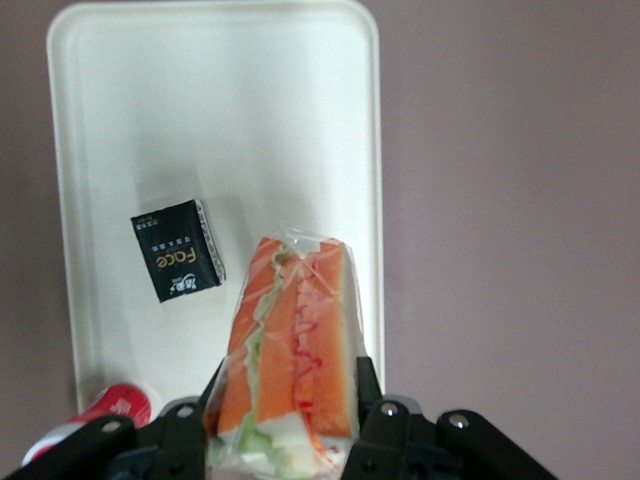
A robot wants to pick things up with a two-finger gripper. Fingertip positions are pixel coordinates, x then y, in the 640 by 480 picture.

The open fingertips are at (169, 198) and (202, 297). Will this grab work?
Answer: Yes

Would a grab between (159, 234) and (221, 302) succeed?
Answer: No

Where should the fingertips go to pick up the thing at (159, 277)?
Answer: [[142, 262], [226, 236]]

